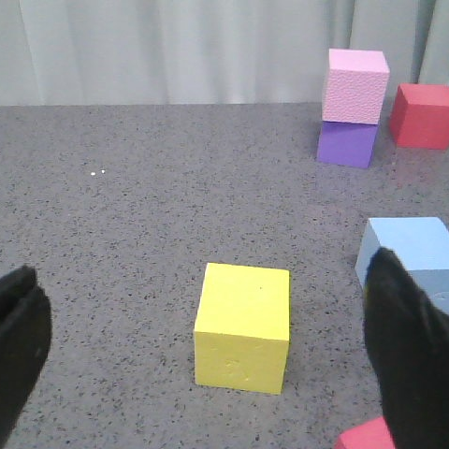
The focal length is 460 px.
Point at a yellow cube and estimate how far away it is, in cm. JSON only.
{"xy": [243, 324], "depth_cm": 29.1}
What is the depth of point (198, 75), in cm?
66.3
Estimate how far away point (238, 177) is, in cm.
52.9
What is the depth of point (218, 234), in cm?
45.2
